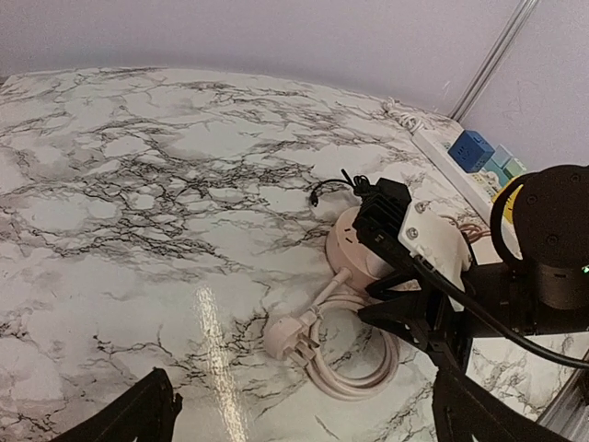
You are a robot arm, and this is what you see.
Taking depth into account, what's the distance between the spot at pixel (178, 199) and the spot at pixel (385, 53)? Spell it out. -> Twenty-three inches
Need depth of the spot at pixel (265, 408) from the camera. Spell it out. -> Eight inches
How far does the spot at pixel (178, 199) lie from the point of view of this shot? Spell it out. -> Twelve inches
Is the spot at pixel (246, 138) nearer than 33 inches to the camera or not? (yes/no) -> Yes
What is the distance between the camera and the spot at pixel (136, 266)? Spell it out. -> Ten inches
Between the spot at pixel (142, 133) and the spot at pixel (385, 53), which is nearer the lens? -> The spot at pixel (142, 133)
